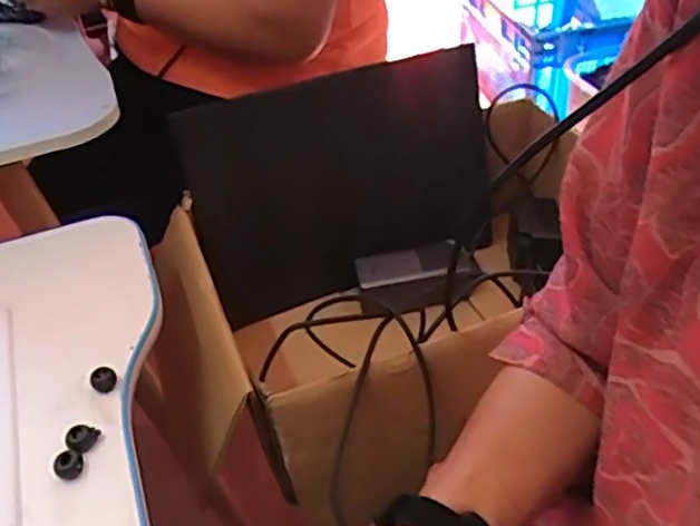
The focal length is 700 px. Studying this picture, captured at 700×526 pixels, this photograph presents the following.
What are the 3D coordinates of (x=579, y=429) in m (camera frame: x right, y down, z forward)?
(0.127, 0.093, 0.387)

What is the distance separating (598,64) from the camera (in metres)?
1.667

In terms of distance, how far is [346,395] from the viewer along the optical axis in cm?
54.2

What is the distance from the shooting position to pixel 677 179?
0.269 metres

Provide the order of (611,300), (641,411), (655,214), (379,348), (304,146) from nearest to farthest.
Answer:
1. (655,214)
2. (641,411)
3. (611,300)
4. (379,348)
5. (304,146)

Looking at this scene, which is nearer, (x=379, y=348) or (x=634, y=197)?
(x=634, y=197)

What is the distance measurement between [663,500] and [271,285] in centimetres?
54.6

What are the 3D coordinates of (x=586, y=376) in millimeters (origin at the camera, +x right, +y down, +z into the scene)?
(136, 65, 399)

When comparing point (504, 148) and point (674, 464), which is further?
point (504, 148)

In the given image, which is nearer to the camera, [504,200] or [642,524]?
[642,524]

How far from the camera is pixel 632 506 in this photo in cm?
33.5

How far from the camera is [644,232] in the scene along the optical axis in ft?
0.946

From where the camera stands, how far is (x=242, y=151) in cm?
71.9

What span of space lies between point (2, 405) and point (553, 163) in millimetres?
616

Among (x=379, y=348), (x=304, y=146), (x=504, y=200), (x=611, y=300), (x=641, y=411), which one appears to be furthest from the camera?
(x=504, y=200)

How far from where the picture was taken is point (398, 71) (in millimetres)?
756

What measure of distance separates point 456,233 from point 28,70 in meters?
0.511

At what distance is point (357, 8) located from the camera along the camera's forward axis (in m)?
0.858

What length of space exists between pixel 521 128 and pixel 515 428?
0.530 meters

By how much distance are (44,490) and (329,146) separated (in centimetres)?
45.5

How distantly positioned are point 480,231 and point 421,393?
348 mm

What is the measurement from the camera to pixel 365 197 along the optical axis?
2.610ft

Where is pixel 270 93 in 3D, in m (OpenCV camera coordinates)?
(-0.081, -0.173, 0.710)
